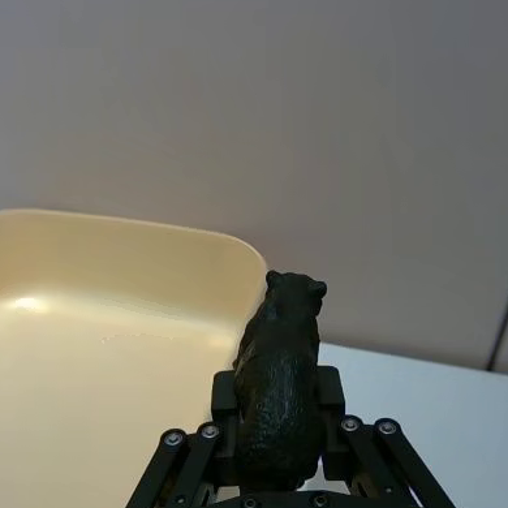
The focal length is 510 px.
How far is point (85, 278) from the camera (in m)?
0.418
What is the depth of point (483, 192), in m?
0.315
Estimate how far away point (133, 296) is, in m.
0.414
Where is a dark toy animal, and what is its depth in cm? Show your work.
Location: (275, 365)
Edge pixels: (234, 381), (315, 382)
Apparent size = √((315 − 234)² + (382 − 381)²) = 81 px
Real size ≈ 2.5 cm
Distance from the camera = focal length × real size ÷ apparent size = 510 × 2.5 ÷ 81 = 15.7 cm
